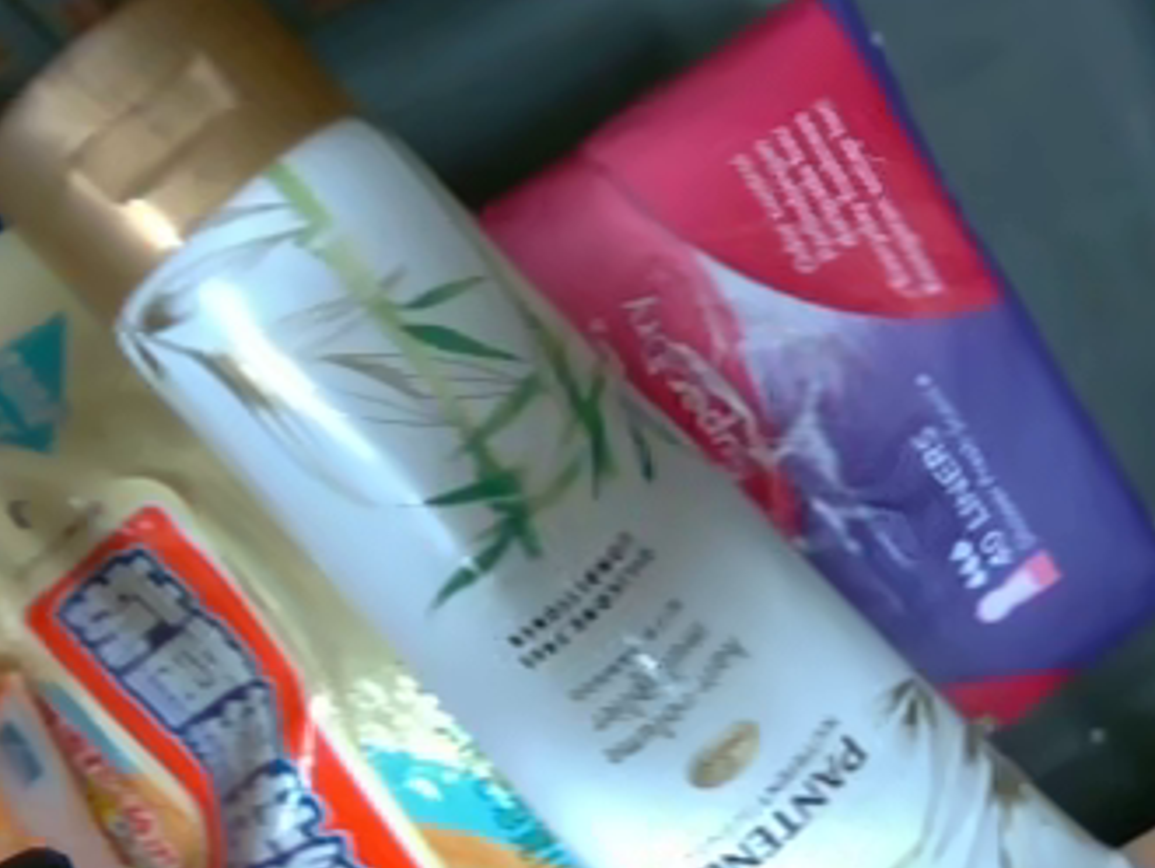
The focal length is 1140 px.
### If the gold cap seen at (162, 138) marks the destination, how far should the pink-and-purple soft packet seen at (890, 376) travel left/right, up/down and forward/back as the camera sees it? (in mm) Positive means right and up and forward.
(-102, 24, -53)

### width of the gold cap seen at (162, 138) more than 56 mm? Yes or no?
No.

